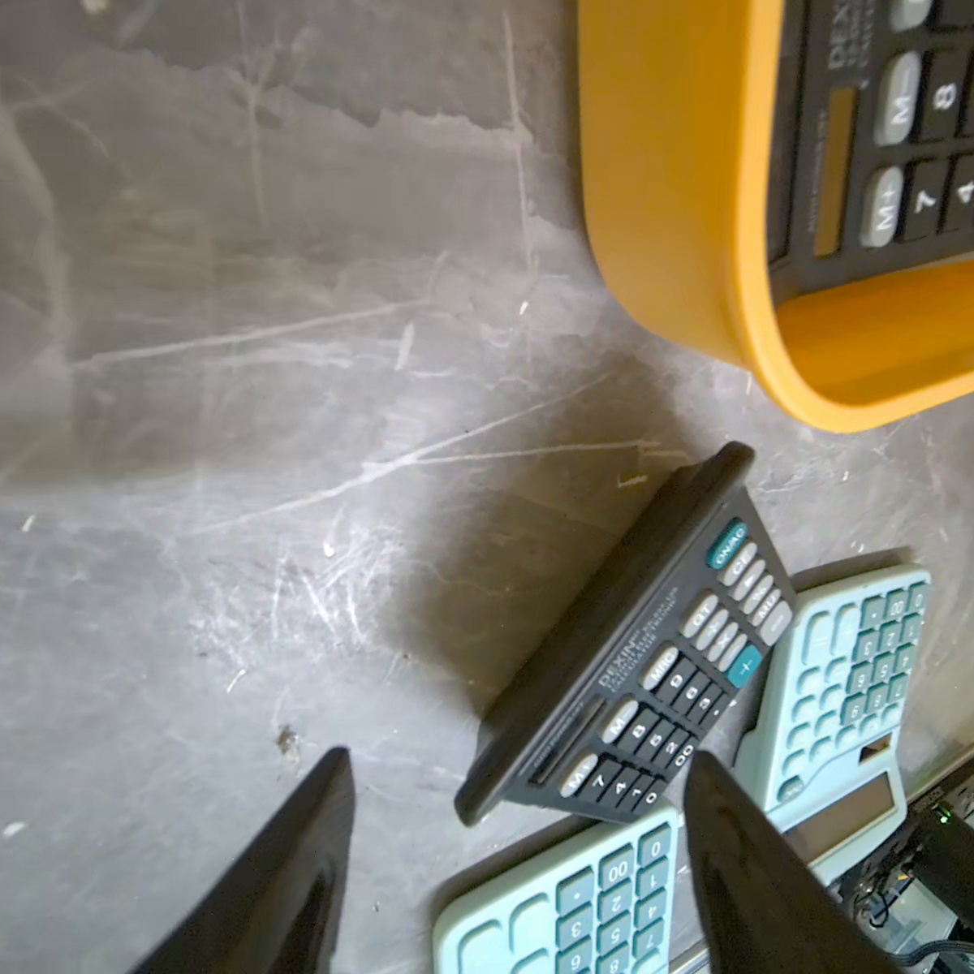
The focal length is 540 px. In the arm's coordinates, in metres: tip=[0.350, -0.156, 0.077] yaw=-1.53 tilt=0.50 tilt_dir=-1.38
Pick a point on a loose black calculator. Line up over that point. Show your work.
Loose black calculator: pixel (639, 666)
Going straight down, the gripper lands at: (391, 575)
Error right in the image ~ 0.072 m
Error up in the image ~ -0.042 m
Image right, in the arm's axes = (cos(yaw), sin(yaw)) = (cos(-1.53), sin(-1.53)) = (0.041, -0.999)
Image up, in the arm's axes = (-sin(yaw), cos(yaw)) = (0.999, 0.041)
Move = error right * image right + error up * image up = 0.072 * (0.041, -0.999) + (-0.042) * (0.999, 0.041) = (-0.039, -0.074) m
New position = tip + move = (0.350, -0.156) + (-0.039, -0.074) = (0.311, -0.230) m
Length of the move = sqrt((-0.039)**2 + (-0.074)**2) = 0.084 m
Lined up already (within 0.02 m)? 0.084 >= 0.02, so no
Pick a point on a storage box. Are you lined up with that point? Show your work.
Storage box: pixel (671, 212)
Going straight down, the gripper lands at: (391, 575)
Error right in the image ~ 0.047 m
Error up in the image ~ 0.086 m
Image right, in the arm's axes = (cos(yaw), sin(yaw)) = (cos(-1.53), sin(-1.53)) = (0.041, -0.999)
Image up, in the arm's axes = (-sin(yaw), cos(yaw)) = (0.999, 0.041)
Move = error right * image right + error up * image up = 0.047 * (0.041, -0.999) + 0.086 * (0.999, 0.041) = (0.088, -0.043) m
New position = tip + move = (0.350, -0.156) + (0.088, -0.043) = (0.438, -0.199) m
Length of the move = sqrt(0.088**2 + (-0.043)**2) = 0.098 m
Lined up (within 0.02 m)? 0.098 >= 0.02, so no
